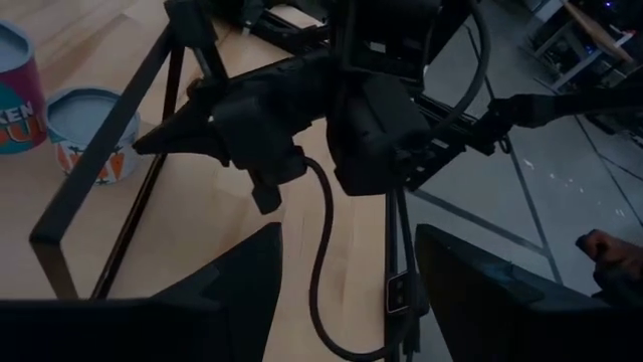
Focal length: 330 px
For the next grasp on the can at x=23, y=130, shift left or shift right?
Left, as far as I can tell.
Is the can at x=23, y=130 beyond where the jaws end up after a 80 mm advance along their pointing direction? Return a boolean.
True
